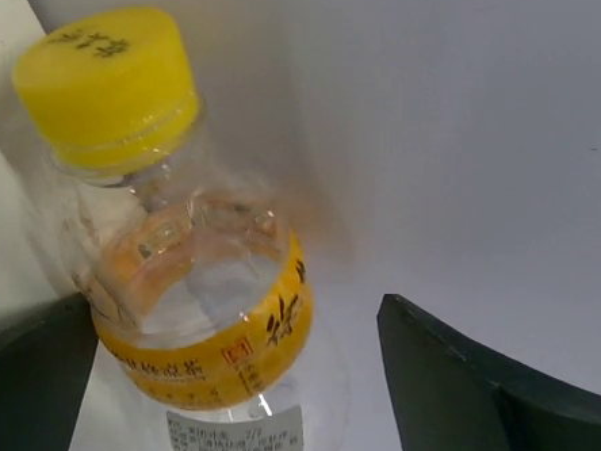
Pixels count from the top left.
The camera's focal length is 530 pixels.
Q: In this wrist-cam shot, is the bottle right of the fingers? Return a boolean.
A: false
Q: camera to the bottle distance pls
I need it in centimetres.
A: approximately 11.5 centimetres
